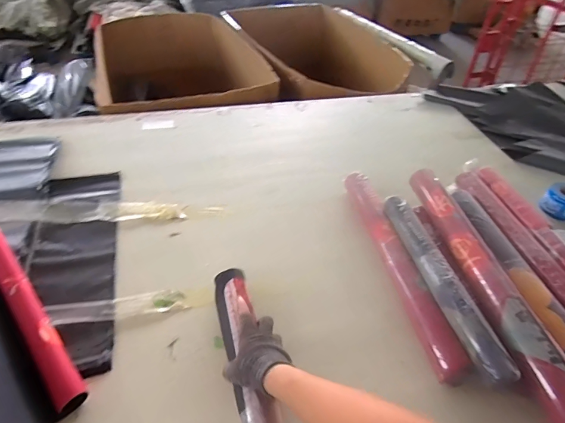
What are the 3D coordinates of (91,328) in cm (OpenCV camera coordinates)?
(-31.9, 19.5, 63.3)

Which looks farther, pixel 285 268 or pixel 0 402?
pixel 285 268

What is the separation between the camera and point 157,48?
76.74 inches

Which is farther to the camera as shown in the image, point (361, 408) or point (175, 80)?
point (175, 80)

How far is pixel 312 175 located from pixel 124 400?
2.002 ft

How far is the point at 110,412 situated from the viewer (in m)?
0.546

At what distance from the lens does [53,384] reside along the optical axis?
536 millimetres

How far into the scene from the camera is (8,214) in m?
0.787

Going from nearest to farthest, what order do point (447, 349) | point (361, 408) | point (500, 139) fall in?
1. point (361, 408)
2. point (447, 349)
3. point (500, 139)

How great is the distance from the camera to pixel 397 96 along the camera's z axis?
133.0 centimetres

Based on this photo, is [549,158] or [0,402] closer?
[0,402]

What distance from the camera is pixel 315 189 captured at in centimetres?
92.6

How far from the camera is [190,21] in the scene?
6.080 feet

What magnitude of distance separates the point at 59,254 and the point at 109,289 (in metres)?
0.147

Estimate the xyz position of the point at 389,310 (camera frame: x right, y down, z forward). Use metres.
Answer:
(0.194, 0.180, 0.689)

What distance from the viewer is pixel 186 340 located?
63.0cm

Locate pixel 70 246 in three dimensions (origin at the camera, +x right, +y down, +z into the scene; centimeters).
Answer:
(-42.9, 7.1, 76.3)

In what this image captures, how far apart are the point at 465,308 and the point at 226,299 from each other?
15.06 inches

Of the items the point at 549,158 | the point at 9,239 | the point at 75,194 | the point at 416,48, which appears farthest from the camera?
the point at 416,48

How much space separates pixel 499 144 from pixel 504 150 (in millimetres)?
28

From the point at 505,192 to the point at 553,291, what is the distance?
27.7 cm

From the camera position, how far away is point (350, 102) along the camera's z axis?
4.273ft

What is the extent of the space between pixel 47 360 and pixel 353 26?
6.707 ft
